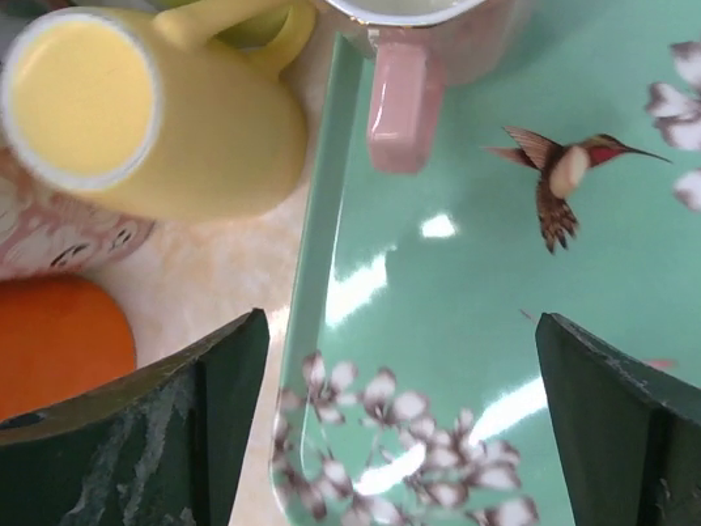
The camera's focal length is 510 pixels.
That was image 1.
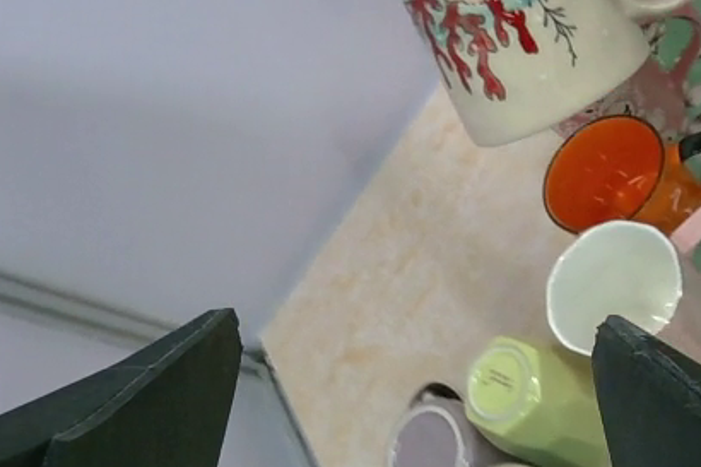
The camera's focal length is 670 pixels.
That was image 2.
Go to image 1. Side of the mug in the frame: left.
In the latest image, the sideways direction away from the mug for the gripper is left.
